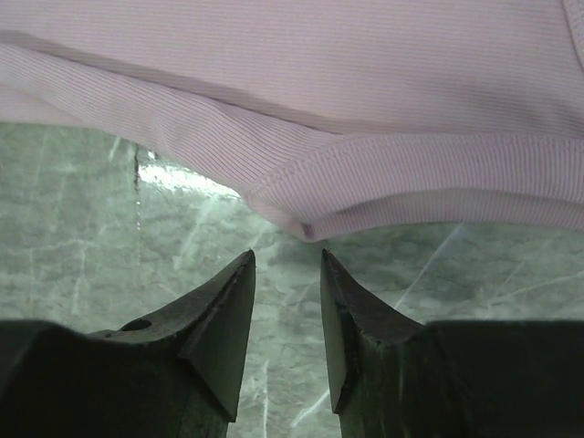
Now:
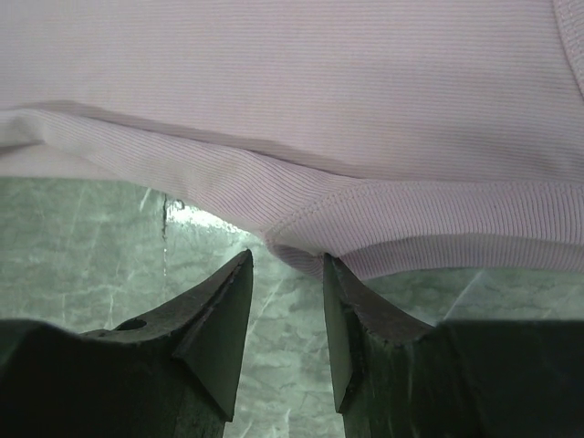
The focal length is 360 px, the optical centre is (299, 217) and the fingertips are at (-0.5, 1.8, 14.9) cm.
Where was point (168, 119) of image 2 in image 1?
[136, 59]
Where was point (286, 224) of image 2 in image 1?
[266, 185]
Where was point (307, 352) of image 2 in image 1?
[285, 305]
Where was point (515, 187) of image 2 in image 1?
[498, 140]
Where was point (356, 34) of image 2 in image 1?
out of view
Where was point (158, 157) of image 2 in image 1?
[125, 102]
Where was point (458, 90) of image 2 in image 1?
[449, 33]
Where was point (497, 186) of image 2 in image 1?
[481, 138]
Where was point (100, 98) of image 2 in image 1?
[59, 32]
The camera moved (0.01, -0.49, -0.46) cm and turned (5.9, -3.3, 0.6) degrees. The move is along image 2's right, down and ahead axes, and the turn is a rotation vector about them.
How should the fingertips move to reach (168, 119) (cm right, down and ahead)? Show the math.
In image 1: (136, 59)
Lens distortion: small
Corrected for the turn = (136, 59) rotated by (-5.9, 3.3, -0.6) degrees = (165, 106)
Disparity in y = 106 - 119 = -13 px
Pixels from centre = 106 - 217 = -111 px
Depth = (focal length * move down - pixels from centre * move ahead) / disparity = (360 * (-0.49) - (-111) * (-0.46)) / (-13) = (-176.4 - 51.06) / (-13) = -227.46 / (-13) = 17.5 cm
Right of the camera = (x - centre x) * depth / focal length = (168 - 299) * 17.5 / 360 = -6.4 cm
Down from the camera = (y - centre y) * depth / focal length = (119 - 217) * 17.5 / 360 = -4.8 cm
Offset = (right, down, depth) - fingertips = (-6.4, -4.8, 17.5) - (-0.5, 1.8, 14.9) = (-5.9, -6.6, 2.6) cm
Between the fingers? no
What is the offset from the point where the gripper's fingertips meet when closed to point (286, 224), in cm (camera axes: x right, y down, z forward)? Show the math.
In image 1: (266, 185)
Lens distortion: small
Corrected for the turn = (266, 185) rotated by (-5.9, 3.3, -0.6) degrees = (287, 222)
Disparity in y = 222 - 224 = -2 px, too small to triangulate
Depth by eye ≈ 15.1 cm
Right of the camera = (x - centre x) * depth / focal length = (286 - 299) * 15.1 / 360 = -0.5 cm
Down from the camera = (y - centre y) * depth / focal length = (224 - 217) * 15.1 / 360 = 0.3 cm
Offset = (right, down, depth) - fingertips = (-0.5, 0.3, 15.1) - (-0.5, 1.8, 14.9) = (0.0, -1.5, 0.2) cm
Between the fingers? maybe
